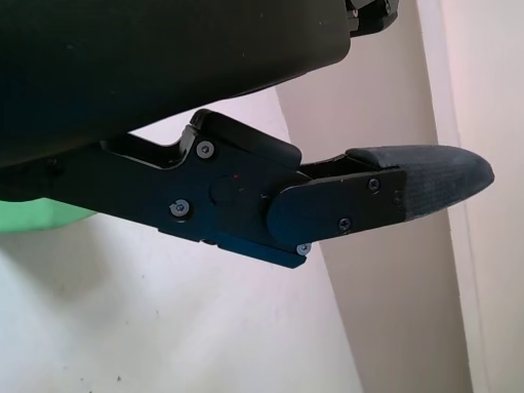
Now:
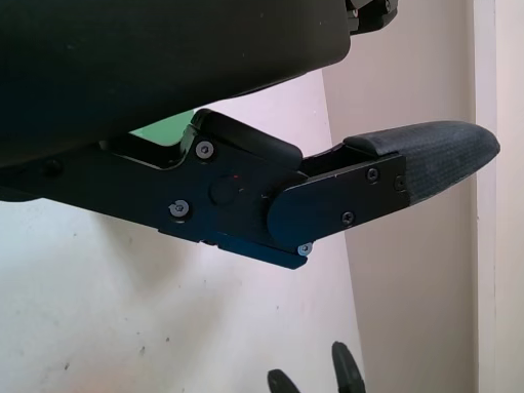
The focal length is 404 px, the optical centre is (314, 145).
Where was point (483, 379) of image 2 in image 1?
[476, 368]
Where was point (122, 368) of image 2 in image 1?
out of view
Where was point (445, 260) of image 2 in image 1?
[424, 256]
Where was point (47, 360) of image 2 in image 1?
out of view
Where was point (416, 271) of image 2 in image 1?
[397, 271]
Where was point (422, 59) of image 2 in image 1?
[373, 62]
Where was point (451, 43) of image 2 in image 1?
[399, 44]
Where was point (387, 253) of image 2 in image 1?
[366, 257]
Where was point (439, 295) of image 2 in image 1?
[423, 291]
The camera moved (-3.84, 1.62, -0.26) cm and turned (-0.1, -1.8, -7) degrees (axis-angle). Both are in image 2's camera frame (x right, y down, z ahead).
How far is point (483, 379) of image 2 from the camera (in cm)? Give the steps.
In image 1: (476, 368)
Lens distortion: small
With the camera's turn undone = (476, 368) rotated by (0.1, 1.8, 7) degrees = (462, 389)
Parallax in x = 462 - 483 = -21 px
Pixels from centre = 462 - 314 = 148 px
Depth = (focal length * move right - pixels from centre * move ahead) / parallax = (404 * (-3.84) - 148 * (-0.26)) / (-21) = (-1551.36 - (-38.48)) / (-21) = -1512.88 / (-21) = 72.0 cm
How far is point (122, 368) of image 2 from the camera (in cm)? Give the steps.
In image 1: out of view, so can't triangulate
Depth ≈ 23.2 cm
